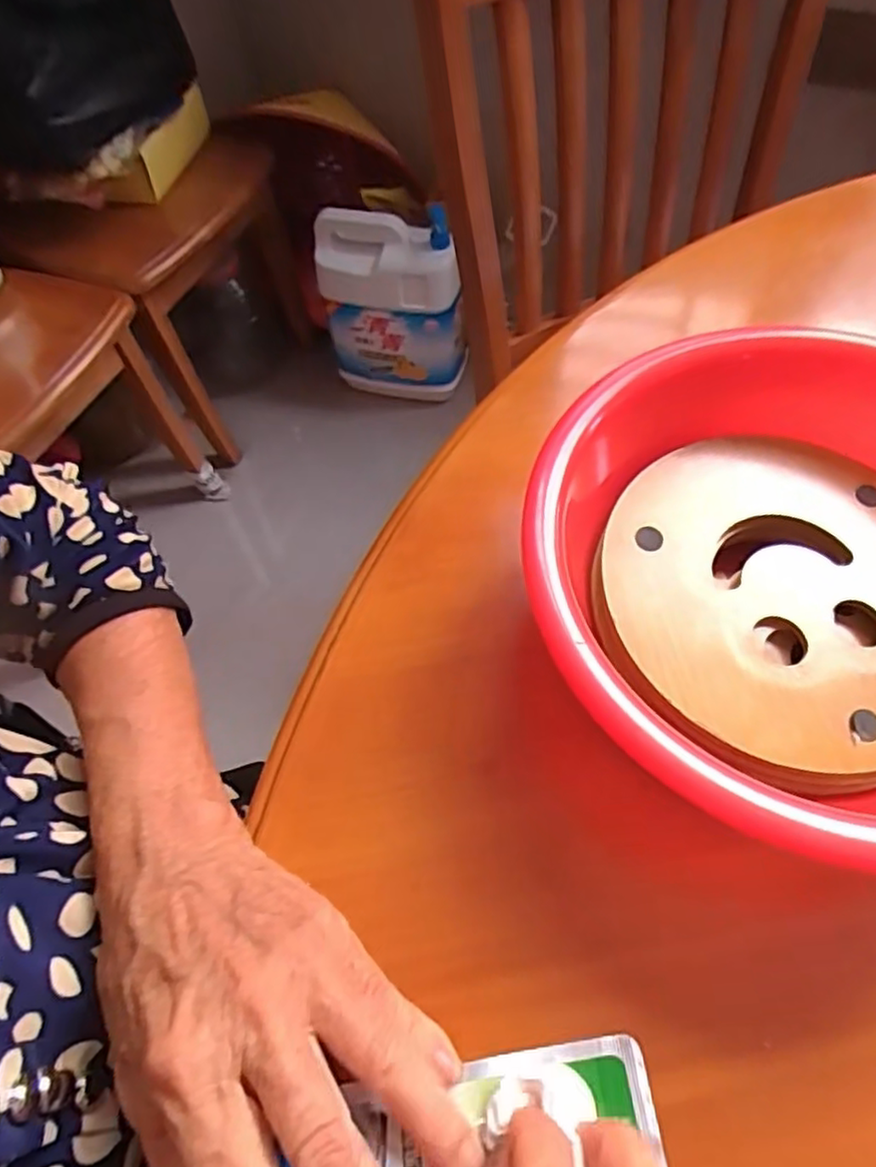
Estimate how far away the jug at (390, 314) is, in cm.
129.5
